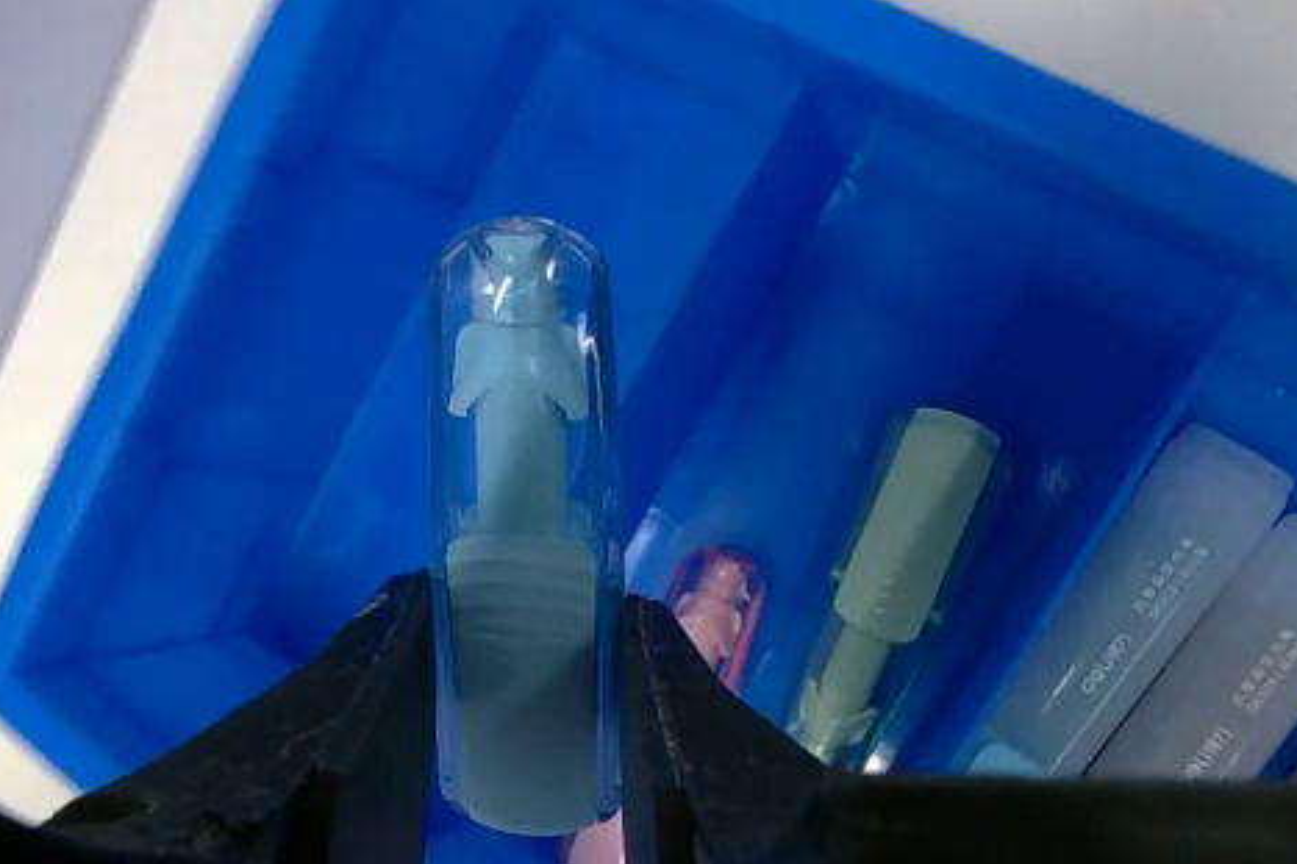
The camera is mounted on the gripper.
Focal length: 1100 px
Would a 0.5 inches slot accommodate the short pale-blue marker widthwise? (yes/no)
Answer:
no
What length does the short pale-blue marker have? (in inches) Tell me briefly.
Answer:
The actual length of the short pale-blue marker is close to 3.2 inches.
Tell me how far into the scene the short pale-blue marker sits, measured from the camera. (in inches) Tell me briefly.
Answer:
Along the camera's viewing axis, the short pale-blue marker is 5.3 inches out.
